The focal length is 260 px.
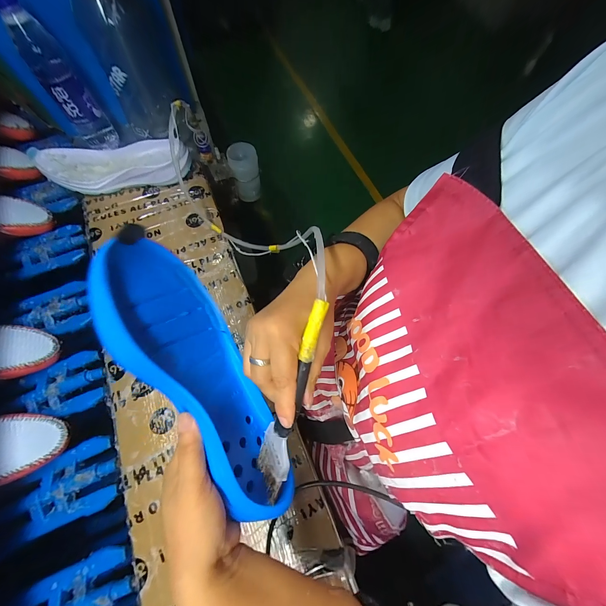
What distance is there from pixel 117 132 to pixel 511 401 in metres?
0.797

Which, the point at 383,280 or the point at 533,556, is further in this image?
the point at 383,280

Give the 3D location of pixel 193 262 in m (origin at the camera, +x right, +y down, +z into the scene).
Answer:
(-0.195, -0.071, 0.456)

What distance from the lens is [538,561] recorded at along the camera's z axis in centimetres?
12.5

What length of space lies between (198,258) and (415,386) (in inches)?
16.23

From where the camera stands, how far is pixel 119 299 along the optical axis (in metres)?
0.188

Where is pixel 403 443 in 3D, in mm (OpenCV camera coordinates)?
(69, 97, 177)

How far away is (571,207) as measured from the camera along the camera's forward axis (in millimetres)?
141

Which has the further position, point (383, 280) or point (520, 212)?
point (383, 280)

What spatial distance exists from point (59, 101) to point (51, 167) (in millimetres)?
113

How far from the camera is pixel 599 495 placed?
0.346ft

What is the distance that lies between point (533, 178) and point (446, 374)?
0.453 ft

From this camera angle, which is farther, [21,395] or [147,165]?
[147,165]

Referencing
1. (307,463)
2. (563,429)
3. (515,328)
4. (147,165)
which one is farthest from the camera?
(147,165)

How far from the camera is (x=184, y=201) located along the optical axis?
509 millimetres

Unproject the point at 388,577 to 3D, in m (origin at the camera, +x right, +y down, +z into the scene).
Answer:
(0.146, 0.466, 0.438)

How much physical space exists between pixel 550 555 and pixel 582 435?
0.061 metres

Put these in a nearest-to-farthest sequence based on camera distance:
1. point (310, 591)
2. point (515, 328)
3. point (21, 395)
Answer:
point (515, 328), point (310, 591), point (21, 395)

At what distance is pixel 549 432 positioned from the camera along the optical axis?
11.8 centimetres

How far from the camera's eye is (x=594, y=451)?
0.352 ft

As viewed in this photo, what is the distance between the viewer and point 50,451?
365mm

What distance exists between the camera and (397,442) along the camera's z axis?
18.1 cm

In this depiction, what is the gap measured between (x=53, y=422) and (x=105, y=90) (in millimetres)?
580
